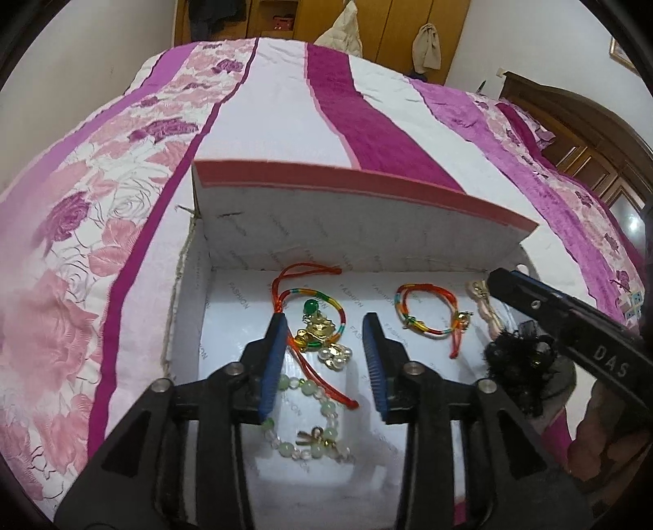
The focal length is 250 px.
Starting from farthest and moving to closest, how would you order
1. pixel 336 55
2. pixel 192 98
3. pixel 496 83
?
pixel 496 83
pixel 336 55
pixel 192 98

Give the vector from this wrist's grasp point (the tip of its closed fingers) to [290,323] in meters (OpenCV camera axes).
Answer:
(-0.020, 0.005, 0.020)

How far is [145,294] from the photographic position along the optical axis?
0.447 ft

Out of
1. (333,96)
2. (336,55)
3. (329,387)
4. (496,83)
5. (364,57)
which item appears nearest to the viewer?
(329,387)

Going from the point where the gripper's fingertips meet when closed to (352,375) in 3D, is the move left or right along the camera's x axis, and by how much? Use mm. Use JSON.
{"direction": "right", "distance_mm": 18}

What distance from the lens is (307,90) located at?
0.571 metres

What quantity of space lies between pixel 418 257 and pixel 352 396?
0.394 ft

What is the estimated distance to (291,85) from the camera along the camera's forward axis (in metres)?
0.586

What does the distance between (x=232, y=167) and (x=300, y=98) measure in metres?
0.506

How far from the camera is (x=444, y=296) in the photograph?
19.2cm

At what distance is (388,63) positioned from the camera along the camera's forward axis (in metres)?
1.771

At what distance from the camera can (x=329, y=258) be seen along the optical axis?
17.8cm

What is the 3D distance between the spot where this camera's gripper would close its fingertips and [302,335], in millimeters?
21

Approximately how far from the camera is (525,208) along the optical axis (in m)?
0.381

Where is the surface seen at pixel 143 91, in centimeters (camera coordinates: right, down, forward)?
(-52.4, -49.4, 46.4)

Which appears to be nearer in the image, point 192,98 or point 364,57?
point 192,98

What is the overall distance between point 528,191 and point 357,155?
51.1 cm

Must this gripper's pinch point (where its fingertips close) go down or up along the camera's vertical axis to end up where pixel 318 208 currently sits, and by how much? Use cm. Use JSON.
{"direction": "up", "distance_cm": 6.3}

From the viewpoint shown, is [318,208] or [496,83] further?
[496,83]

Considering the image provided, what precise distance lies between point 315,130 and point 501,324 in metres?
0.360

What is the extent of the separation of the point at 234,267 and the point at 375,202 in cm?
10.3

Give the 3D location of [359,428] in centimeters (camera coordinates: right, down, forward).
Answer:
(2.1, 9.5, 11.6)

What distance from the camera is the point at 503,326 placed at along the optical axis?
0.181 meters

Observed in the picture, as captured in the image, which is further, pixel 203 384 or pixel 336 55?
pixel 336 55

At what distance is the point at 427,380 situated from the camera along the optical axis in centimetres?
6.7

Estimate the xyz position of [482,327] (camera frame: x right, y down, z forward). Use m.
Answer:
(0.138, 0.059, 0.179)

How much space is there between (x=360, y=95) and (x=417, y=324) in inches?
30.45
